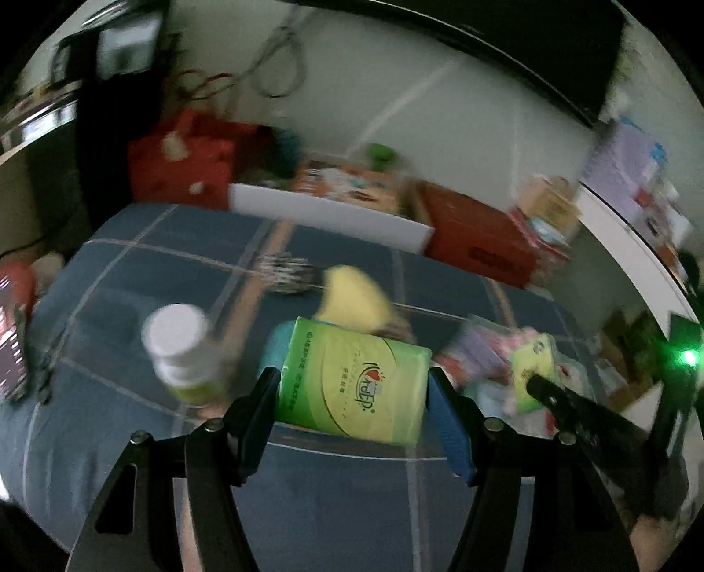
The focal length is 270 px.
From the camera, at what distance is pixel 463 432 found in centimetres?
7.2

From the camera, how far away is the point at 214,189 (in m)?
0.465

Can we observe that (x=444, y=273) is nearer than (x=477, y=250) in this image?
Yes

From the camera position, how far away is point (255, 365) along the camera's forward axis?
0.273 meters

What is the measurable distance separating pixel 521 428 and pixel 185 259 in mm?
532

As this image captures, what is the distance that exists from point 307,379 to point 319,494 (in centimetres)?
17.4

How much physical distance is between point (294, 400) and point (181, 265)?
1.079 ft

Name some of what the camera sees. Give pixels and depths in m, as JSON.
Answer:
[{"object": "yellow sponge", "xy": [354, 299], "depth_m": 0.249}, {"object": "blue checked tablecloth", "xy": [132, 264], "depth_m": 0.301}, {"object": "green tissue pack", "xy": [352, 381], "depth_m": 0.105}, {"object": "red bag", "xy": [184, 158], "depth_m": 0.416}, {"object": "white board", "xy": [325, 211], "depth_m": 0.493}, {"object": "spotted scrunchie", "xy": [285, 273], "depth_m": 0.323}]

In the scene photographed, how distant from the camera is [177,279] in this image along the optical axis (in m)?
0.312

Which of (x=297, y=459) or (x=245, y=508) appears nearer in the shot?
(x=245, y=508)

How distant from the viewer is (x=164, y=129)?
385 mm

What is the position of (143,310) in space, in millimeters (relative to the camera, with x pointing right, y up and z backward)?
(-258, -9, -266)

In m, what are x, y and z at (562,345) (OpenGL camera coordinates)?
(0.456, -0.090, -0.443)

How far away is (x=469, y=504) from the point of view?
0.701 ft

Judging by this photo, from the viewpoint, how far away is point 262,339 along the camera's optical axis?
0.974 feet

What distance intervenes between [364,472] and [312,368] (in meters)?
0.185

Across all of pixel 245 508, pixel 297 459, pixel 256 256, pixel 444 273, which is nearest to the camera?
pixel 245 508

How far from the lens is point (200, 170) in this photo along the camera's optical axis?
43.6 cm
